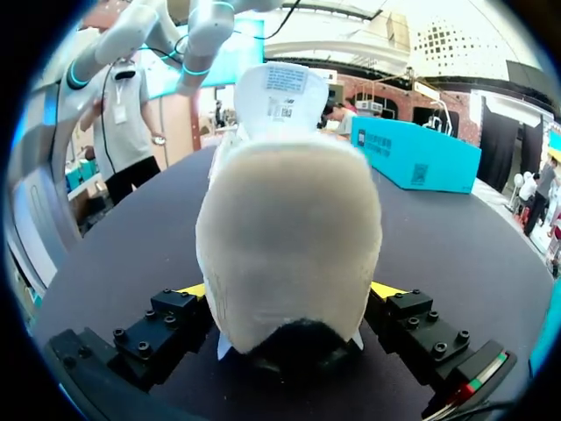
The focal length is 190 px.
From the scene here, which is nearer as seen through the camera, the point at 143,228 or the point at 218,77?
the point at 143,228

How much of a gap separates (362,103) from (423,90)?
2271 mm

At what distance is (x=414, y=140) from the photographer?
288mm

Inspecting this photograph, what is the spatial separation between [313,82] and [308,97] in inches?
0.57

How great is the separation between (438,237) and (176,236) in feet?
1.16

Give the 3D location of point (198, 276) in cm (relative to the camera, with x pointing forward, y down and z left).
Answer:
(15.2, 5.8, 8.9)

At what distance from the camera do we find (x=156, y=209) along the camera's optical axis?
26.4 cm

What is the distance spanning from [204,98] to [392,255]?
525.8cm

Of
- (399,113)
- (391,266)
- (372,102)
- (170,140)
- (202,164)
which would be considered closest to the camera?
(391,266)

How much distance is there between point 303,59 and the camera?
4562 mm

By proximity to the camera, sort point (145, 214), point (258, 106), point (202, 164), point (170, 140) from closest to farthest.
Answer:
point (258, 106)
point (145, 214)
point (202, 164)
point (170, 140)

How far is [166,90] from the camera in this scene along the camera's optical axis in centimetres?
90.8

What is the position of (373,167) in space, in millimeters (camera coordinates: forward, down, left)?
(463, -134, -224)

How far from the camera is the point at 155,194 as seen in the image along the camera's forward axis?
1.056 ft

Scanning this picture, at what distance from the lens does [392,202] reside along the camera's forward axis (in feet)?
0.94

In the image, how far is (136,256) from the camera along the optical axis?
0.16 meters

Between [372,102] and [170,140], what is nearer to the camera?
[170,140]

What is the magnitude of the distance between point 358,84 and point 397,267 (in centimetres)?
706.1

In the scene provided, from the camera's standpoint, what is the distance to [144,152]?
28.44 inches

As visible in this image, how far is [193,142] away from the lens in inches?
156.89

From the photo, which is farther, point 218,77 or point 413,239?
point 218,77

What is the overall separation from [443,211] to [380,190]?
0.14m

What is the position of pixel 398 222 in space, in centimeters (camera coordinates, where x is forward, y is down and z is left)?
(23.3, 0.9, -15.0)
